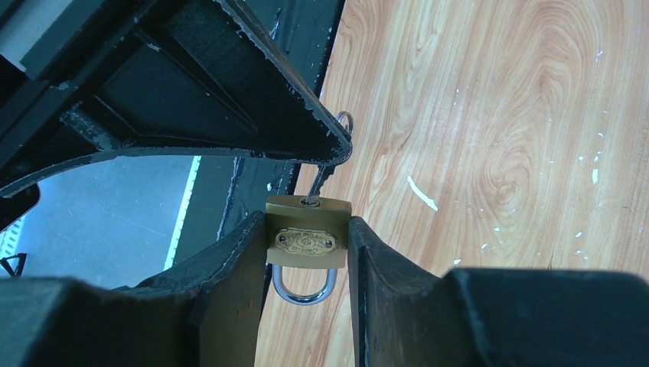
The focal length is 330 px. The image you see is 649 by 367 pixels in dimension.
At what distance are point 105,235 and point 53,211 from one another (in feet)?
0.45

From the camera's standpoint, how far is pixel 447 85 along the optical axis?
0.830ft

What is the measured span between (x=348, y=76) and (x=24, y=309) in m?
0.29

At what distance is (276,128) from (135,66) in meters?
0.05

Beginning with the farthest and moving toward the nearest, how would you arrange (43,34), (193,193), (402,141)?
1. (193,193)
2. (402,141)
3. (43,34)

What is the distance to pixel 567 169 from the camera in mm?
211

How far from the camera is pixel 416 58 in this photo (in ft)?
0.88

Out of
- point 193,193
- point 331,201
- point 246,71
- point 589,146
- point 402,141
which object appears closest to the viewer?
point 246,71

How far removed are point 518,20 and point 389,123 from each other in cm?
11.7

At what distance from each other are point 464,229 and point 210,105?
0.637 feet

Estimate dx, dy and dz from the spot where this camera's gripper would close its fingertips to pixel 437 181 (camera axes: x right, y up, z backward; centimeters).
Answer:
(9.3, 1.8, -9.7)

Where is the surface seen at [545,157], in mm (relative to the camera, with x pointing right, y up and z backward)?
(149, 16, -217)

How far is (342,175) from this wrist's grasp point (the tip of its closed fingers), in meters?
0.14

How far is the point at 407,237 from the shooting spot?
0.820ft

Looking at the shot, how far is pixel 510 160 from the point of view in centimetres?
22.6

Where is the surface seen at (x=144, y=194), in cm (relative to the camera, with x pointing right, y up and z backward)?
(-21.2, -1.6, -39.2)

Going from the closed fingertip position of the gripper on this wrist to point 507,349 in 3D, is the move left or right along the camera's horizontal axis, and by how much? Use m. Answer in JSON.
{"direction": "right", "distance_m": 0.023}

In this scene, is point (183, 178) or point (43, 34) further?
point (183, 178)

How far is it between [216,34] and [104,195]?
42.2cm

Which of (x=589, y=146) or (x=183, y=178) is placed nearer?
(x=589, y=146)

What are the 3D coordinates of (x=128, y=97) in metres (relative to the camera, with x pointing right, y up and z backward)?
(-0.063, 0.027, -0.106)

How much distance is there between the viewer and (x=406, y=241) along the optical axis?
0.25m

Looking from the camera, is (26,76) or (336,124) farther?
(336,124)

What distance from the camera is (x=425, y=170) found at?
251 millimetres

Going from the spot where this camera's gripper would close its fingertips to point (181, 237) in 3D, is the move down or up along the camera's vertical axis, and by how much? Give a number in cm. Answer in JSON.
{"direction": "down", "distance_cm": 4.2}

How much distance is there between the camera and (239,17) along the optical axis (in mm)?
93

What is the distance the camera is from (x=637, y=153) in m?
0.20
